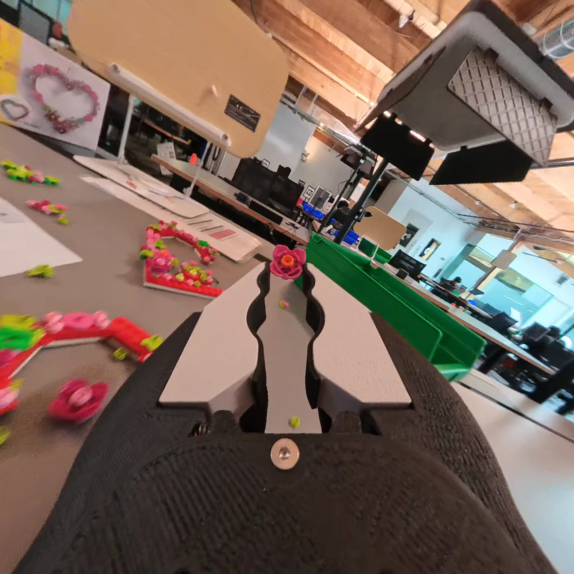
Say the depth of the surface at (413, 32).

3.30 m

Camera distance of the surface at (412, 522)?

0.04 m

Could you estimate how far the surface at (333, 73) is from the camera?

4.69 m

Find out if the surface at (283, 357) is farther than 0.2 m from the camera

yes

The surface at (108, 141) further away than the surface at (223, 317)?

yes

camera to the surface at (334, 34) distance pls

4.22 m

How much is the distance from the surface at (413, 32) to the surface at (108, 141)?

4.61 m

